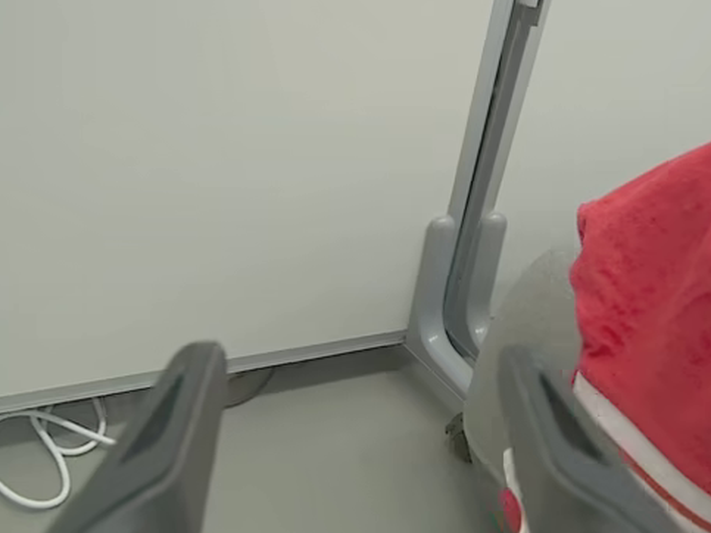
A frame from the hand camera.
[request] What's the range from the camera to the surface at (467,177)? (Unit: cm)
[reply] The camera is 86.3cm from the surface at (467,177).
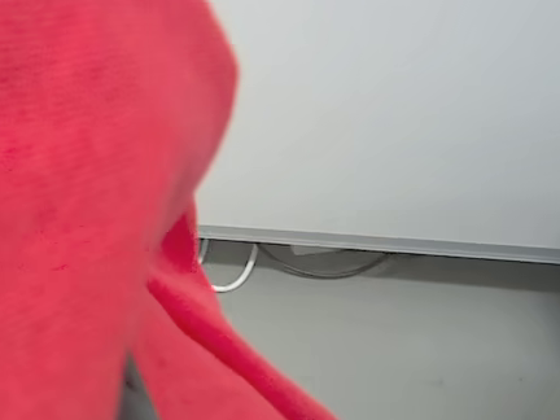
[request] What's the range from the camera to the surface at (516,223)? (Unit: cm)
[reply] The camera is 74.9cm from the surface at (516,223).
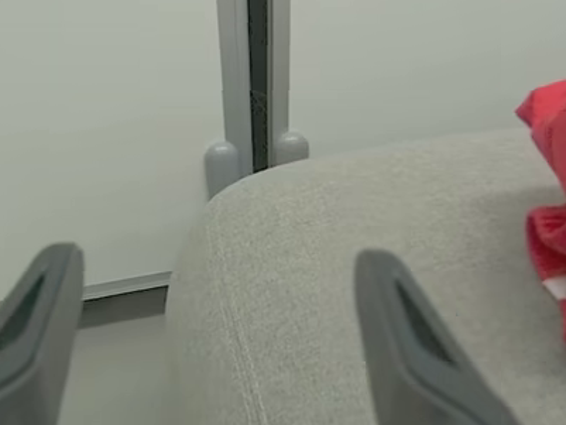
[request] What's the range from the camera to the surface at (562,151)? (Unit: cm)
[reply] The camera is 28.0cm from the surface at (562,151).
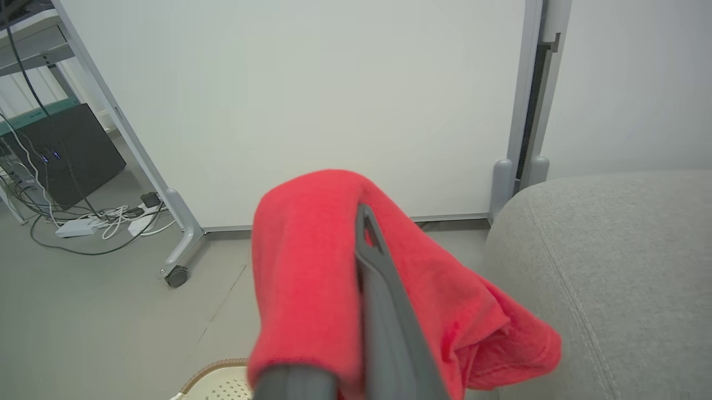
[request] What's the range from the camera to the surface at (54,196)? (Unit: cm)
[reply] The camera is 135.1cm from the surface at (54,196).
